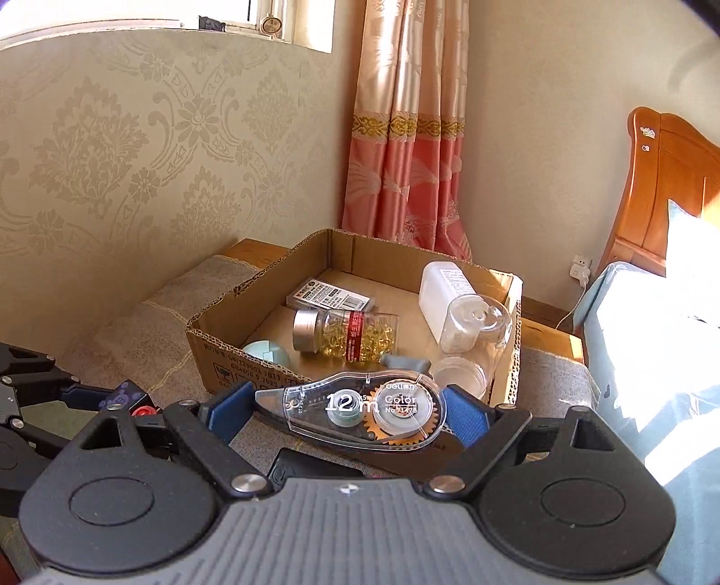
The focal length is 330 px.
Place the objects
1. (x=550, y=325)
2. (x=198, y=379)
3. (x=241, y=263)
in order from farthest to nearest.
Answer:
(x=550, y=325), (x=241, y=263), (x=198, y=379)

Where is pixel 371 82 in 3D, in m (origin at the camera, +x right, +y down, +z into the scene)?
(0.058, -0.546, 0.675)

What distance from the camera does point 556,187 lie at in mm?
1081

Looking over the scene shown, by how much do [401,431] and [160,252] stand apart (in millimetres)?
426

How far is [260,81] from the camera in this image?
0.459m

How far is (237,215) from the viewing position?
54.6cm

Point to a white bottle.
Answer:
(446, 293)

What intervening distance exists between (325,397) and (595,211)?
1427mm

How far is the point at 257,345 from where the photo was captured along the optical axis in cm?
29.8

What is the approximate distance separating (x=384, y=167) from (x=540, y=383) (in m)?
0.668

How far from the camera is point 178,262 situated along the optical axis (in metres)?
0.453

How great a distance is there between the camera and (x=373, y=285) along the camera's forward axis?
43.3cm

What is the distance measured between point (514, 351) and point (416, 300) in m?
0.177

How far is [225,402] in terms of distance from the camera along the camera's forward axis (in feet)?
0.364

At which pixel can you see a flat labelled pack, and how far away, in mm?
(329, 295), 385 mm

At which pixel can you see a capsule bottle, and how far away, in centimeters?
(347, 335), 28.4 centimeters

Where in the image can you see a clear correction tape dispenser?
[356, 412]

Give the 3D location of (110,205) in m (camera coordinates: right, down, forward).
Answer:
(-0.282, -0.123, 0.313)

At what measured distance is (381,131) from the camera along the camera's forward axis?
0.738m

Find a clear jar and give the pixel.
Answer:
(477, 324)

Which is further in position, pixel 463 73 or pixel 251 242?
pixel 463 73

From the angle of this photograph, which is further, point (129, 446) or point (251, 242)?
point (251, 242)

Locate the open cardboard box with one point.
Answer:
[221,356]
